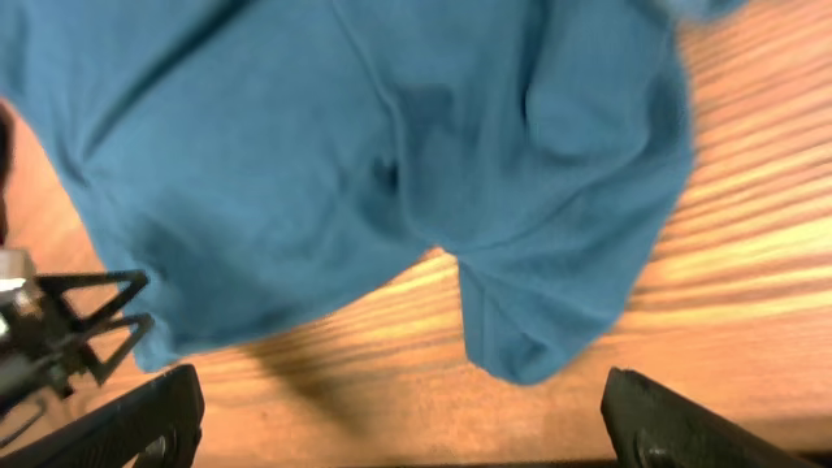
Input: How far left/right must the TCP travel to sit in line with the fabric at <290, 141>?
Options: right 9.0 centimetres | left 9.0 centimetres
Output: left 9.0 centimetres
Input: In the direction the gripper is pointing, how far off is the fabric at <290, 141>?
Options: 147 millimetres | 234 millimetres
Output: 234 millimetres
